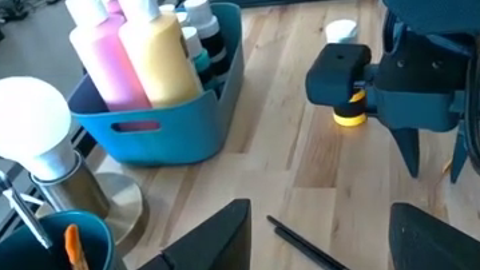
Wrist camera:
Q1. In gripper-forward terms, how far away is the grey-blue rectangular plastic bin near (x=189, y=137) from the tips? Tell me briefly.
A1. About 28.1 cm.

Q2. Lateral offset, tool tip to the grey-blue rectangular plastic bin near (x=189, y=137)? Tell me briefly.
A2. 9.9 cm to the left.

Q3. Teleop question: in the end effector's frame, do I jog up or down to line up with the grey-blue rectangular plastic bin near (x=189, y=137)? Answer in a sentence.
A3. Shift down.

